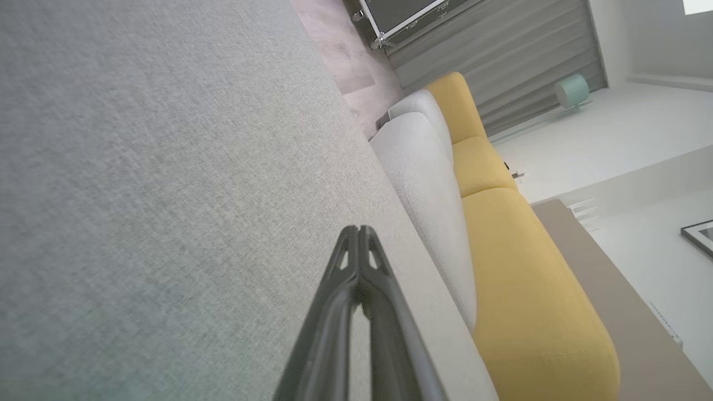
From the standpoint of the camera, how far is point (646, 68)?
8.551 feet

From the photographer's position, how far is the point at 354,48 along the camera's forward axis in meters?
2.00

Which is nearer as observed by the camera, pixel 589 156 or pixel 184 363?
pixel 184 363

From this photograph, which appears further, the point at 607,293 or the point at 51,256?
the point at 607,293

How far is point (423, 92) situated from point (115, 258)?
2.47m

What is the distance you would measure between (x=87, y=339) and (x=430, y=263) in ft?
1.49

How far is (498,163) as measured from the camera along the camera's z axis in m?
1.90

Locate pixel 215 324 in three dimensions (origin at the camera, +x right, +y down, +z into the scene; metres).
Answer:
(-0.066, 0.053, 0.127)

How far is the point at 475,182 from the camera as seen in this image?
68.60 inches

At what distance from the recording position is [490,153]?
2.10 metres

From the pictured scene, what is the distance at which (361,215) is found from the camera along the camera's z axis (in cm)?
27.9

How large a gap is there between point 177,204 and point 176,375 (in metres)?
0.07

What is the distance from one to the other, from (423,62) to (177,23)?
3617 millimetres

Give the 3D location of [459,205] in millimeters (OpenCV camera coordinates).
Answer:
(460, -29, 1205)

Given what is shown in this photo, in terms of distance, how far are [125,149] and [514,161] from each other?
2.89 metres

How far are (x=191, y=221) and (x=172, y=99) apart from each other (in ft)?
0.23

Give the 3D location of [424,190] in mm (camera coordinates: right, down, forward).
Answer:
(184, -59, 732)

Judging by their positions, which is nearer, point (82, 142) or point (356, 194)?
point (82, 142)

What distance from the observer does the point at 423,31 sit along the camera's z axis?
3.06 m

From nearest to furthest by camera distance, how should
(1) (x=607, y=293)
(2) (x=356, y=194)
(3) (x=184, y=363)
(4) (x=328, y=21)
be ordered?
(3) (x=184, y=363) < (2) (x=356, y=194) < (1) (x=607, y=293) < (4) (x=328, y=21)

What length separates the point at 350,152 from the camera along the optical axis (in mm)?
318

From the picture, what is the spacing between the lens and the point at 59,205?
0.09 meters

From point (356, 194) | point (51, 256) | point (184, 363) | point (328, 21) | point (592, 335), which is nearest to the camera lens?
point (51, 256)
